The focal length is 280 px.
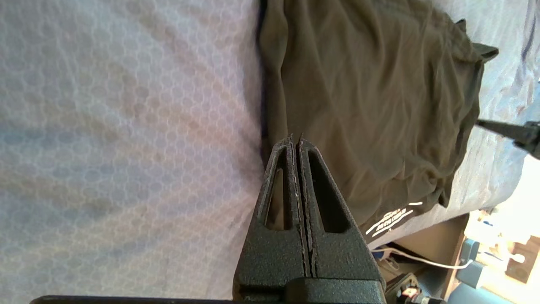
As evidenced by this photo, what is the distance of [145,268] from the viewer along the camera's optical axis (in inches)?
7.23

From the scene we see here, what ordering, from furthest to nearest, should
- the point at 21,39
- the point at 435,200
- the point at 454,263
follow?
the point at 454,263 → the point at 435,200 → the point at 21,39

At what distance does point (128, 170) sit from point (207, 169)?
0.050 meters

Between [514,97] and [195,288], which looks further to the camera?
[514,97]

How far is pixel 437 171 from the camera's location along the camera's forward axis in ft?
1.410

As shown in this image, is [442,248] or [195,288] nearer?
[195,288]

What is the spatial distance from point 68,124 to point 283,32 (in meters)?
0.143

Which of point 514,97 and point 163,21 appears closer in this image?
point 163,21

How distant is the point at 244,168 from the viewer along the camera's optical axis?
213mm

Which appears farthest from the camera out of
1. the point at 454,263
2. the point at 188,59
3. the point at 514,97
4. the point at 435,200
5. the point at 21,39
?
the point at 454,263

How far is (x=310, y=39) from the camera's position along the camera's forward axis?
202 millimetres

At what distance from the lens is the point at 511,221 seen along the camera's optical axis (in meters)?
1.195

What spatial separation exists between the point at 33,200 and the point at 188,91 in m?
0.095

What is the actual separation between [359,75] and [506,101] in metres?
0.657

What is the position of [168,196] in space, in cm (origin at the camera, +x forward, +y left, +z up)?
(17.5, 6.4, -2.5)

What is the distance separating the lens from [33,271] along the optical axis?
0.140 m

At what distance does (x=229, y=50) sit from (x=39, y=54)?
3.83 inches

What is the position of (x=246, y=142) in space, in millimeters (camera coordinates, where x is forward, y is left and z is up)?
(207, 18, 12)

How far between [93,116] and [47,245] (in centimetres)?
7.1

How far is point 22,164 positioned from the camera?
12.2 cm

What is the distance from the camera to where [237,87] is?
0.613 feet

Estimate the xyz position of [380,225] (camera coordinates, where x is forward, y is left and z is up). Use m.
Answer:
(0.401, -0.164, -0.100)

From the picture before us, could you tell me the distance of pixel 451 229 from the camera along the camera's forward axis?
1.125 metres
